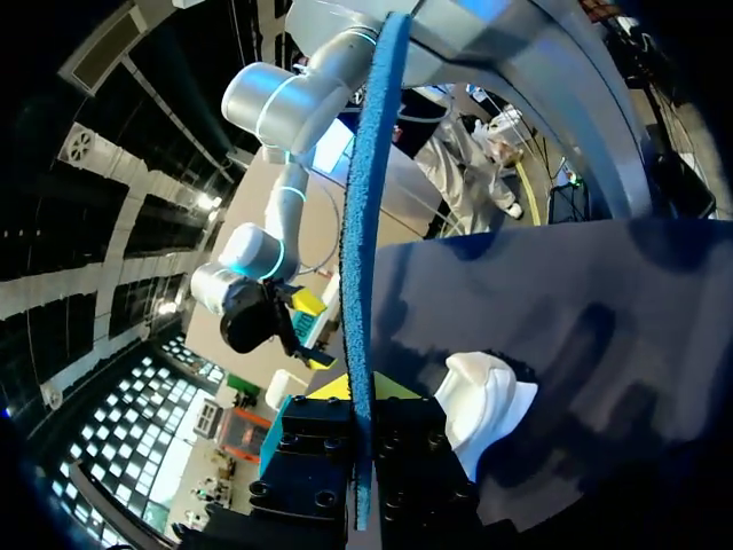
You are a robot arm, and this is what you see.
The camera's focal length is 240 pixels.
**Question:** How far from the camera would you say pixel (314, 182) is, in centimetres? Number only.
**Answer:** 201.7

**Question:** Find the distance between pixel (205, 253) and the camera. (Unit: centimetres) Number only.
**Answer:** 556.5

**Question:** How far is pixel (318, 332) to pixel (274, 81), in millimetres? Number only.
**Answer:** 1713

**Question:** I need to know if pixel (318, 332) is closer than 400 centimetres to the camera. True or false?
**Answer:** True

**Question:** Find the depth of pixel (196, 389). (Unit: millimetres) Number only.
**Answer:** 5486

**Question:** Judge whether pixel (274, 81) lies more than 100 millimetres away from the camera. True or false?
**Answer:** True

